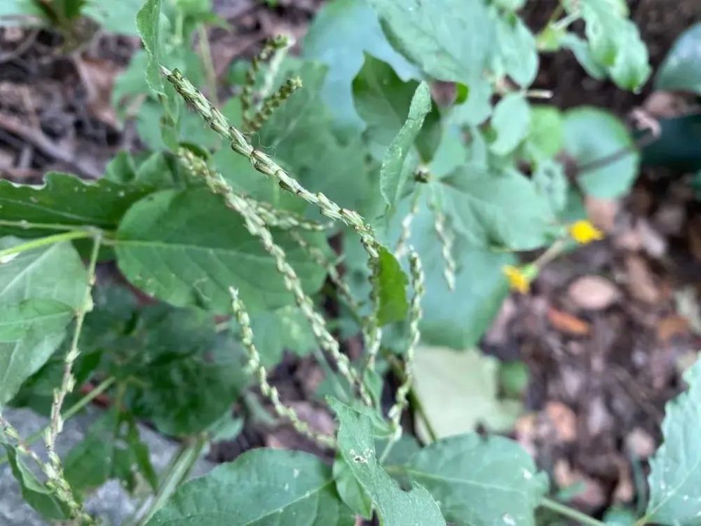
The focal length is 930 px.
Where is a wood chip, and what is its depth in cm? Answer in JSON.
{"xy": [593, 292], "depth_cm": 50.8}
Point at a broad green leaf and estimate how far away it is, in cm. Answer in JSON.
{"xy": [205, 253], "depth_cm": 27.3}
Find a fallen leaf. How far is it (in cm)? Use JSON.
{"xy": [460, 392], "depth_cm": 45.4}
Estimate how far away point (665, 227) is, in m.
0.532
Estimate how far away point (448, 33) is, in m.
0.289
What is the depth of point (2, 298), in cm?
26.3
